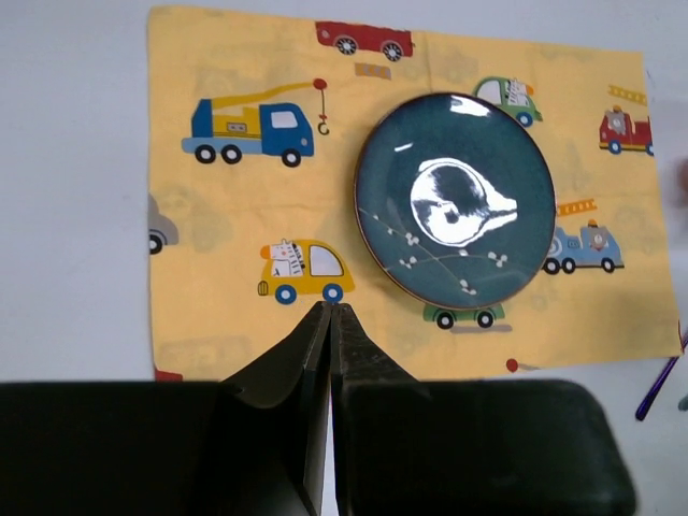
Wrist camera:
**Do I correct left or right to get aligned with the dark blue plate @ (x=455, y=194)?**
right

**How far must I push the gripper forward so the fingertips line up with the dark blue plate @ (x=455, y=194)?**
about 23.8 centimeters

